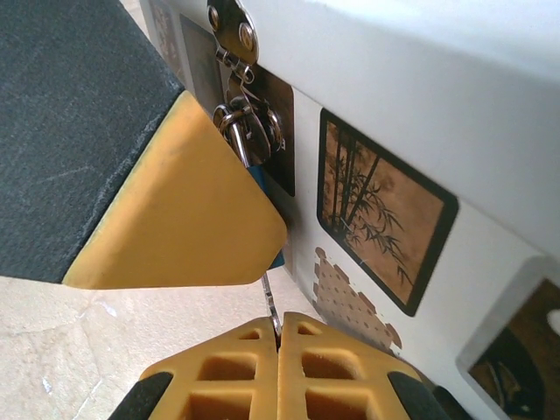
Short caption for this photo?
Gripper by a decorated white box

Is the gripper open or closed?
Closed

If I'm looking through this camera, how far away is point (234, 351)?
7.2 centimeters

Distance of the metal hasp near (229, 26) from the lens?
6.8 centimeters

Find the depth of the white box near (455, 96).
3.8 centimeters

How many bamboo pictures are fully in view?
There is one bamboo picture fully in view.

